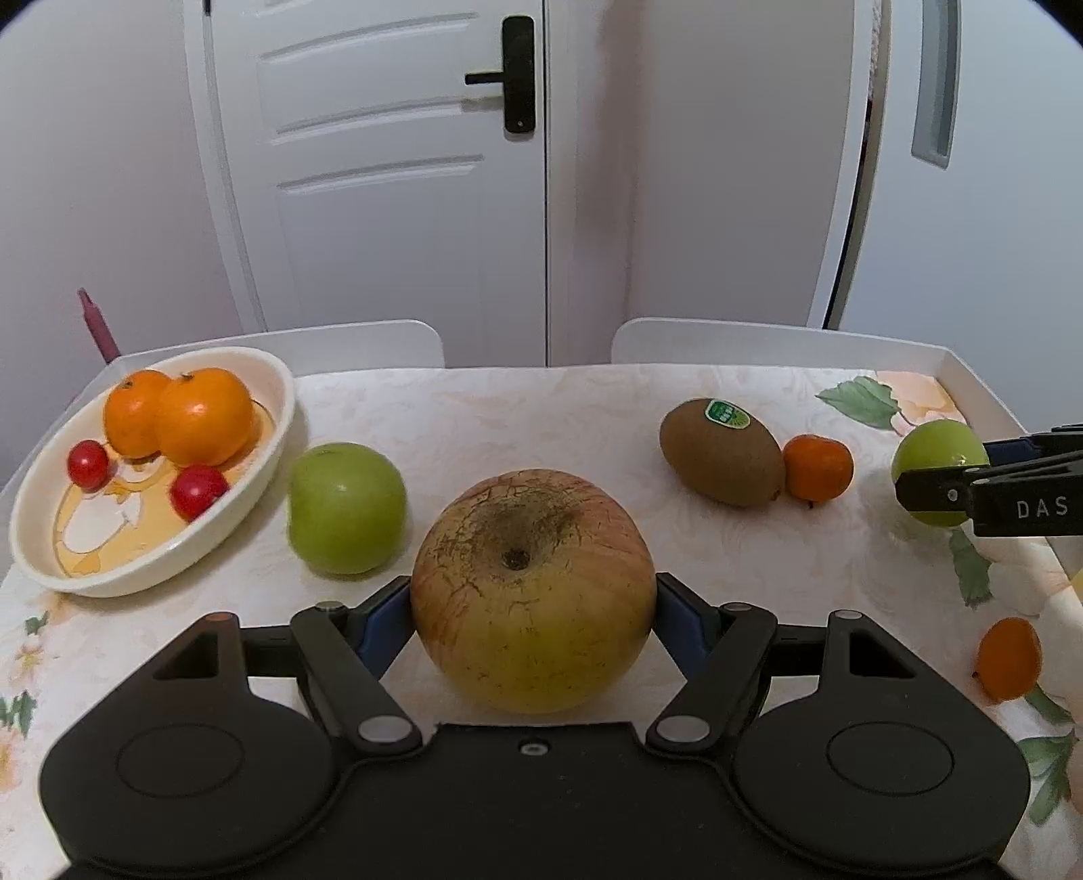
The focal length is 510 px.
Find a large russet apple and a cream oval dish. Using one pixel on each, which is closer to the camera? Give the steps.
Large russet apple: at (533, 588), depth ≈ 11.6 cm
Cream oval dish: at (278, 434), depth ≈ 21.9 cm
Compare the depths: 11.6 < 21.9
Closer: large russet apple
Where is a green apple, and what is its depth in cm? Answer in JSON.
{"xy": [347, 506], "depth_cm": 17.7}
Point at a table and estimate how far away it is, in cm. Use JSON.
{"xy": [543, 418], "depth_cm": 27.8}
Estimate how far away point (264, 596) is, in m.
0.191
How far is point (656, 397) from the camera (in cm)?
29.3
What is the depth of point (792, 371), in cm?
30.8
